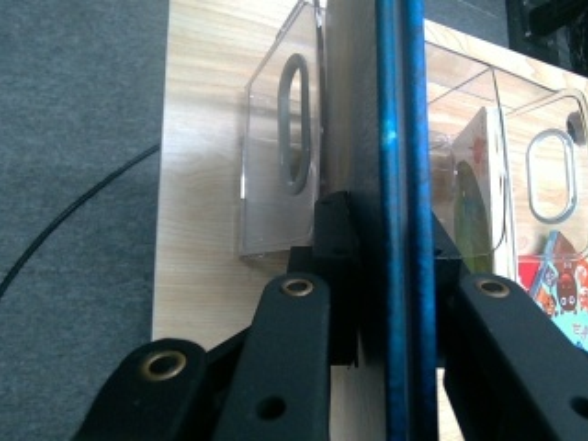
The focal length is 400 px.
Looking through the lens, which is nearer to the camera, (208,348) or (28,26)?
(208,348)

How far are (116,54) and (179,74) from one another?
747 mm

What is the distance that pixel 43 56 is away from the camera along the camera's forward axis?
893 millimetres

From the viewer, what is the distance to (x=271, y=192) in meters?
0.335

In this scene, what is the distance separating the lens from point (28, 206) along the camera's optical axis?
0.847 metres

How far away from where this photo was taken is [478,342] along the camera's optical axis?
0.208 feet

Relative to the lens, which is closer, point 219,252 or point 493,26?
point 219,252

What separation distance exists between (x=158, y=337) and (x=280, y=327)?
261 mm

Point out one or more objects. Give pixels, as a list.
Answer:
- clear book rack (294, 138)

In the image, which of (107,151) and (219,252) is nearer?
(219,252)

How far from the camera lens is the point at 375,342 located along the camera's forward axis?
73mm

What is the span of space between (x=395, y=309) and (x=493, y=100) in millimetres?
291

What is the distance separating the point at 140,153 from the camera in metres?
0.941

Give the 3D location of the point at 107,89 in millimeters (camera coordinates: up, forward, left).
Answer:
(296, 933, 417)

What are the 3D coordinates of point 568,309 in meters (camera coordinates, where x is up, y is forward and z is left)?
(-0.107, 0.446, -0.328)

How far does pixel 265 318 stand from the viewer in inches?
2.67

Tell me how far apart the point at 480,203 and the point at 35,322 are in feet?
2.841

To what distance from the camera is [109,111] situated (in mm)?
928
